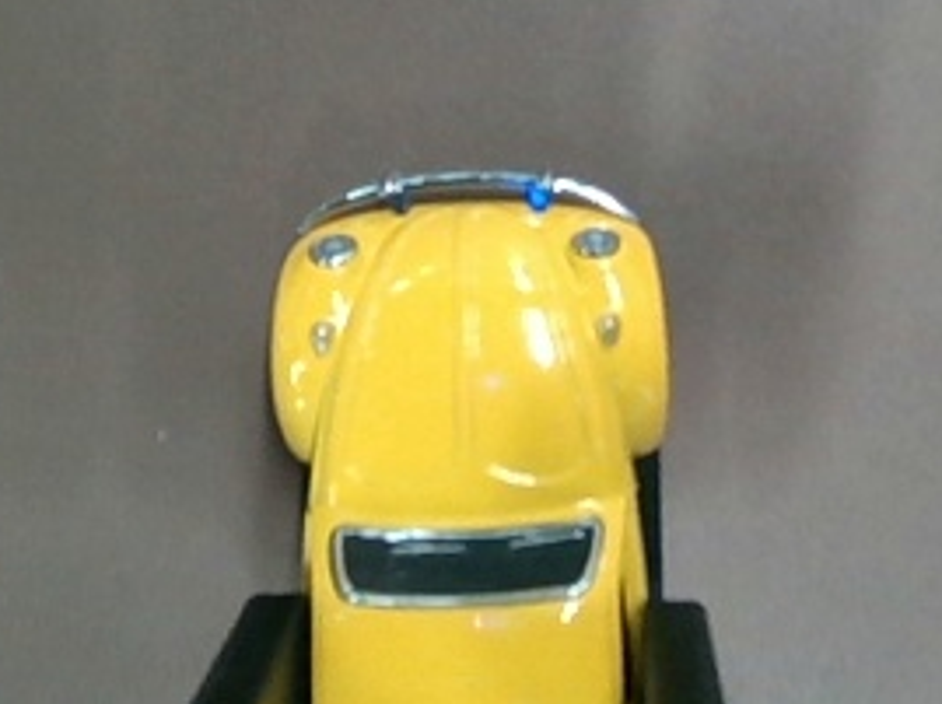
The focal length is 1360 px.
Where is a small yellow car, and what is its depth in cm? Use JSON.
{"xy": [467, 344], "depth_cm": 14.8}
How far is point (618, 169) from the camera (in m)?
0.176
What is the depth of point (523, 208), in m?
0.160
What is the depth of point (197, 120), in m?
0.174
